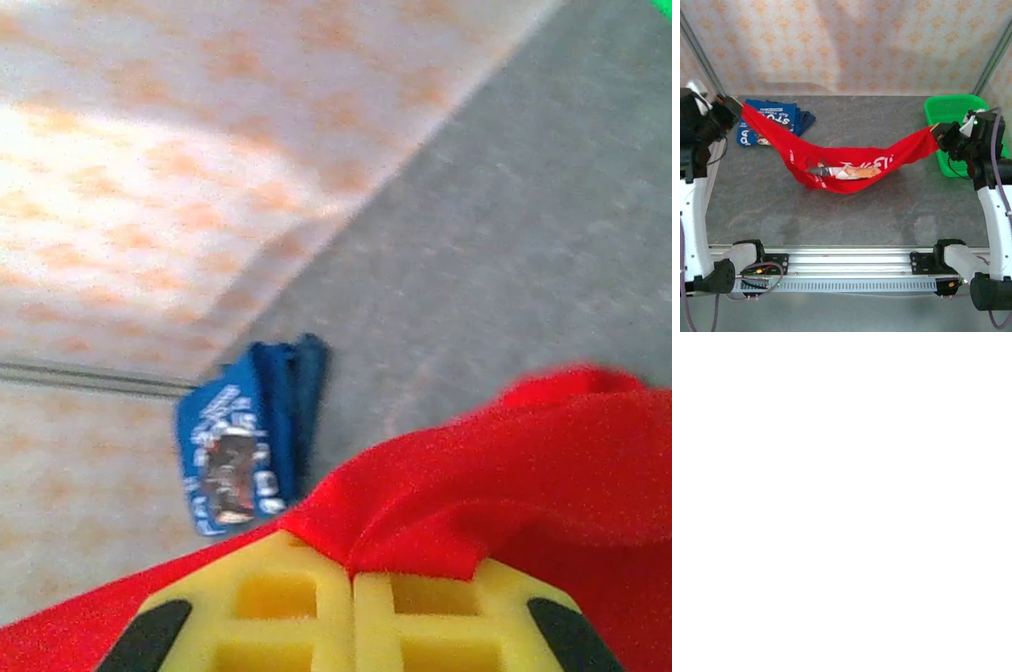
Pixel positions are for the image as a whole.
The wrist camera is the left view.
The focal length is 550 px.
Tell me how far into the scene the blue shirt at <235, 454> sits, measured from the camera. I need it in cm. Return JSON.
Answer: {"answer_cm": 70.2}
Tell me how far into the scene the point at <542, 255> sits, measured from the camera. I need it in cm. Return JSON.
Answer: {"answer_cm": 45.1}
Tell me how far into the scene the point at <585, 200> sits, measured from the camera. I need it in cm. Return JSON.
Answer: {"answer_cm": 42.6}
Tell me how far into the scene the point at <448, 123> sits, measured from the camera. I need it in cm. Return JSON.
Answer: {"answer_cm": 57.5}
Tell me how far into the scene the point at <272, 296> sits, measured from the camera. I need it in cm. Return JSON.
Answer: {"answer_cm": 82.8}
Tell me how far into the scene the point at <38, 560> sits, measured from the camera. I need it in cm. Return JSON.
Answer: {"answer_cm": 79.7}
